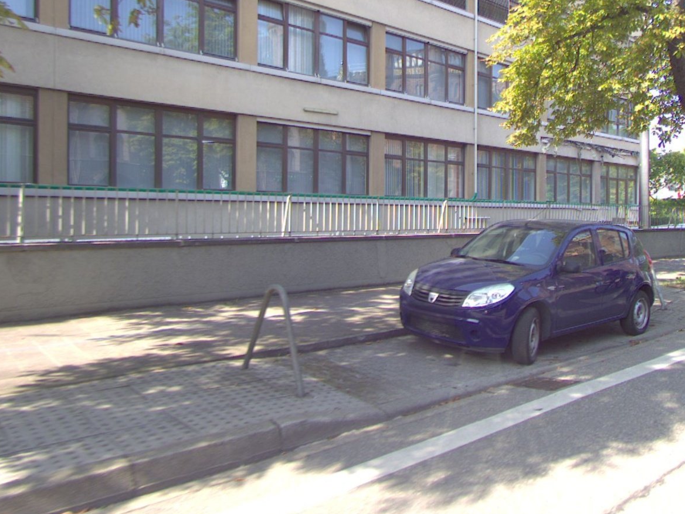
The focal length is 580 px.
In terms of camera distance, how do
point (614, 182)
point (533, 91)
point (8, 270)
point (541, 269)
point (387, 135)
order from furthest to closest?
1. point (614, 182)
2. point (387, 135)
3. point (533, 91)
4. point (8, 270)
5. point (541, 269)

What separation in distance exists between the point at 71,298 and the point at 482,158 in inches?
899

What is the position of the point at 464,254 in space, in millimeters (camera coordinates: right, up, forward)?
(1558, 25, 7352)

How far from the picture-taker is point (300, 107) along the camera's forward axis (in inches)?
807

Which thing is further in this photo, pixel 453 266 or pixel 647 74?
pixel 647 74

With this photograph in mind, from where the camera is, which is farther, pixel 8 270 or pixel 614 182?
pixel 614 182

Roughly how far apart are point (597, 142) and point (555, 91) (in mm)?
21058

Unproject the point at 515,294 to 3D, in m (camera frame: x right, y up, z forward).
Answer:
(1.84, -0.39, 6.13)

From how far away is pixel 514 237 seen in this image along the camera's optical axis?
8.15 metres

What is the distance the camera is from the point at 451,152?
1035 inches

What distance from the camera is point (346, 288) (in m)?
10.6

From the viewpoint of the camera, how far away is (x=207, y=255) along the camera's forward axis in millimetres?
9034

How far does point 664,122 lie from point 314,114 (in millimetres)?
11511

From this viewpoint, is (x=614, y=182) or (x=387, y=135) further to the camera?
(x=614, y=182)

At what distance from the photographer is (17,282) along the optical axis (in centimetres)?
751

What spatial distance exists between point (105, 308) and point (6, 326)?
1.22m

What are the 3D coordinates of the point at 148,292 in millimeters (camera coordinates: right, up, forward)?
(-2751, -480, 8522)

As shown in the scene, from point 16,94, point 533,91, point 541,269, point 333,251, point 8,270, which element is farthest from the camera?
point 16,94

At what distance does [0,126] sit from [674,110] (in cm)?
1706

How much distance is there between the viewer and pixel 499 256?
22.9ft

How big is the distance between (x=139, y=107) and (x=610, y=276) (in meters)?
14.8

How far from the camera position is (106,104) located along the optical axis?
1706 cm

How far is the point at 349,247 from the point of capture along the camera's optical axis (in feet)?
35.1
